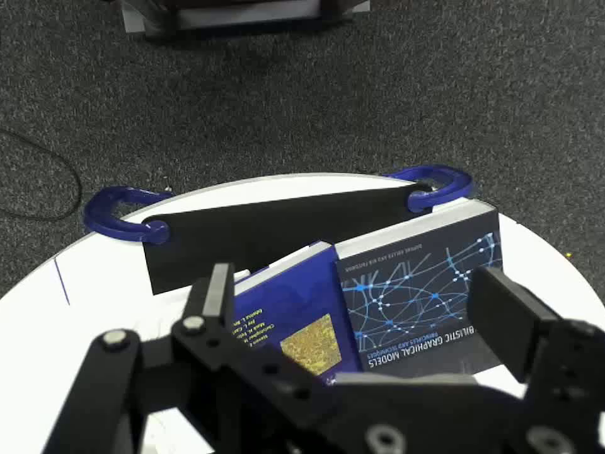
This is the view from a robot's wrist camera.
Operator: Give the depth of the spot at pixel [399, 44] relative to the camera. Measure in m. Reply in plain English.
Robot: Relative to the camera, the spot at pixel [399, 44] sits at a depth of 1.221 meters.
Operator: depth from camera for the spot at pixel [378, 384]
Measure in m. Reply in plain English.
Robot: The picture puts the spot at pixel [378, 384] at a depth of 0.094 meters.
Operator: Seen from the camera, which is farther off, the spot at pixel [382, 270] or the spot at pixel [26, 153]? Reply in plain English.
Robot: Comparing the spot at pixel [382, 270] with the spot at pixel [26, 153], the object at greater depth is the spot at pixel [26, 153].
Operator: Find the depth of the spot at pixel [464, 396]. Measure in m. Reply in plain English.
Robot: In camera coordinates, the spot at pixel [464, 396] has a depth of 0.091 meters.
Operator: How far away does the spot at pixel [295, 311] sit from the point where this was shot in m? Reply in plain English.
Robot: The depth at the spot at pixel [295, 311] is 0.513 meters.
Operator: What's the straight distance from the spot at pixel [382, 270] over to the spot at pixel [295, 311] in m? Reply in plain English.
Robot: A string stretched from the spot at pixel [382, 270] to the spot at pixel [295, 311] would measure 0.117 meters.
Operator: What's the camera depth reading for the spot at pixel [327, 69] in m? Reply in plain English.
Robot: Relative to the camera, the spot at pixel [327, 69] sits at a depth of 1.198 meters.
